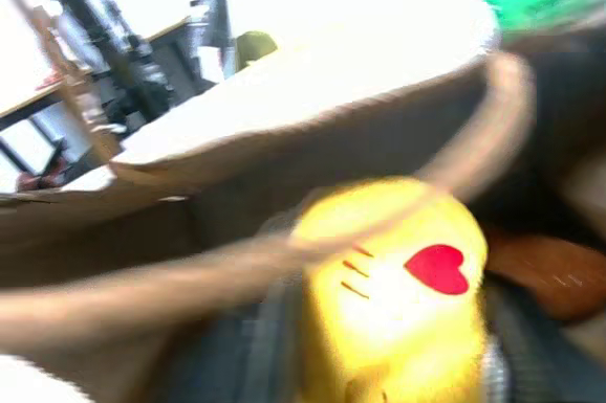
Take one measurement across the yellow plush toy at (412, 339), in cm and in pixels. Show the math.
Real size: about 3.4 cm
Opposite edges: (302, 337), (487, 342)
Apparent size = sqrt((487 - 302)^2 + (342 - 337)^2) = 185 px
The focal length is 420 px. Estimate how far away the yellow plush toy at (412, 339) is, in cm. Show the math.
Distance from the camera = focal length * real size / apparent size = 420 * 3.4 / 185 = 7.7 cm
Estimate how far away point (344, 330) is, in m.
0.076
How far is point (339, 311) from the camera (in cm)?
7.7
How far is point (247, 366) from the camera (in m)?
0.063
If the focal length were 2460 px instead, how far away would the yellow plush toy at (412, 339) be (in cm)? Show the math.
Distance from the camera = focal length * real size / apparent size = 2460 * 3.4 / 185 = 45.2 cm
